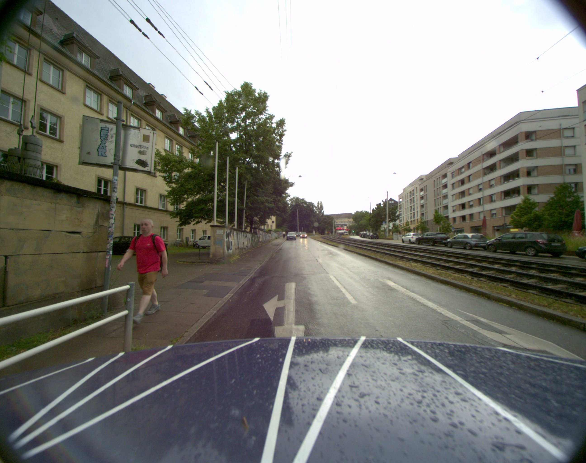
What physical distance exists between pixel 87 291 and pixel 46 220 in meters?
1.28

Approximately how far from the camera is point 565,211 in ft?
91.4

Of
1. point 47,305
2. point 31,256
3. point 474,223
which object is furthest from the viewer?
point 474,223

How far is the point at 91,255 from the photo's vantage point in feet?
11.6

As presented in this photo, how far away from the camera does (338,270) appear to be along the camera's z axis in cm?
885

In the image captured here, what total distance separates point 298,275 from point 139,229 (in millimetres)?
5614

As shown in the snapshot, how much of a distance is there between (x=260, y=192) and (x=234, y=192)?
2422 mm

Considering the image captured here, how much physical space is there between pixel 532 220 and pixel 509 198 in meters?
16.0

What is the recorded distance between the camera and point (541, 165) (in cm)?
3259

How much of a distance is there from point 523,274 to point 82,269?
1336cm

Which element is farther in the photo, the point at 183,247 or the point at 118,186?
the point at 183,247

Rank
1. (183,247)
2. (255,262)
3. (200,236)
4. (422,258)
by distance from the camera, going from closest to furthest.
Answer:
(255,262) → (422,258) → (183,247) → (200,236)

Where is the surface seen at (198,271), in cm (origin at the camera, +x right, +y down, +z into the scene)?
(-404, 160, 870)

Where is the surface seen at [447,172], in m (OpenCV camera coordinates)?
(40.96, -16.46, 54.93)

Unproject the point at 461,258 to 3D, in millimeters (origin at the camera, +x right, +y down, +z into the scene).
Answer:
(10507, 1519, 12928)

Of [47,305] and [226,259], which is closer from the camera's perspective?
[47,305]

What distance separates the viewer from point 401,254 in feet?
47.9

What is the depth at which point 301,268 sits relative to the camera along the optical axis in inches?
369

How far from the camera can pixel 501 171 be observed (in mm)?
37239

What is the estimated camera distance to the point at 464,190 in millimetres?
47956

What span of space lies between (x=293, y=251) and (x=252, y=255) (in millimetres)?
4570

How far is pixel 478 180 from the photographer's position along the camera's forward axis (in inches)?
1696

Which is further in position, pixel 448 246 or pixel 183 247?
pixel 183 247
